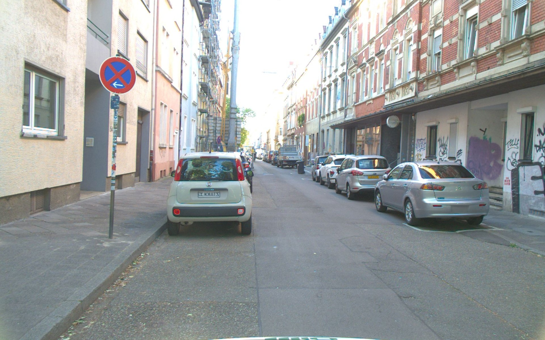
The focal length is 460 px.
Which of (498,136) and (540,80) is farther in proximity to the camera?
(498,136)

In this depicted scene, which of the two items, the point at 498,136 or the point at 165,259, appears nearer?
the point at 165,259

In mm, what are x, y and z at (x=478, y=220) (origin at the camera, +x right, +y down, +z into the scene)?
(4775, 1209, 10874)

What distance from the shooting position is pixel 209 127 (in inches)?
1661

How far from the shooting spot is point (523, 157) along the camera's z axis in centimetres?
1316

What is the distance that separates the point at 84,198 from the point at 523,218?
11651mm

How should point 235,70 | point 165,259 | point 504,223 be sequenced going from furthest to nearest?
point 235,70, point 504,223, point 165,259

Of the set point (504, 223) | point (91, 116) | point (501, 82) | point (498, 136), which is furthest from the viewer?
point (498, 136)

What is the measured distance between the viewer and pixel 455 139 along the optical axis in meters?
17.3

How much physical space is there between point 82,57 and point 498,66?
1229 cm

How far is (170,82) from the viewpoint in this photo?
23.5 metres

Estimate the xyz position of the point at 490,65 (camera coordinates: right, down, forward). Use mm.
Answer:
(7015, -3189, 15059)

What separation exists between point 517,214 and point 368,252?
7.58 m

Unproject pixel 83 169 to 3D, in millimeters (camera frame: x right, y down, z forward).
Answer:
(-4931, 53, 11702)

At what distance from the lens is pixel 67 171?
10.5m

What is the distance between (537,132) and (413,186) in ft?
14.1

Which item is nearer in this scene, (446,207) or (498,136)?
(446,207)

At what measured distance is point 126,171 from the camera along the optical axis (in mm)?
15980

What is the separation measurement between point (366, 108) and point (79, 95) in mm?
21931

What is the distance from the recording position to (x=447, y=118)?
1802cm

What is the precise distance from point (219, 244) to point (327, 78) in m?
39.0

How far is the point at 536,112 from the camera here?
41.1 ft

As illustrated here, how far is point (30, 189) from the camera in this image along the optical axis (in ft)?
28.4
